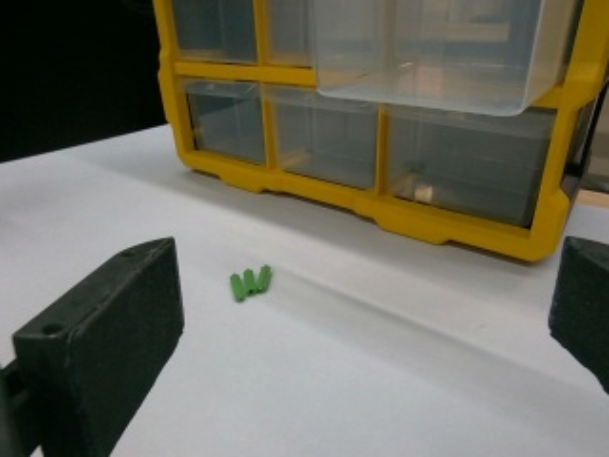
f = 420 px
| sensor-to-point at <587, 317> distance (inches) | 3 |
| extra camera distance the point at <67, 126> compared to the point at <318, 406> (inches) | 27 |
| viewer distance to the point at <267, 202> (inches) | 16 |
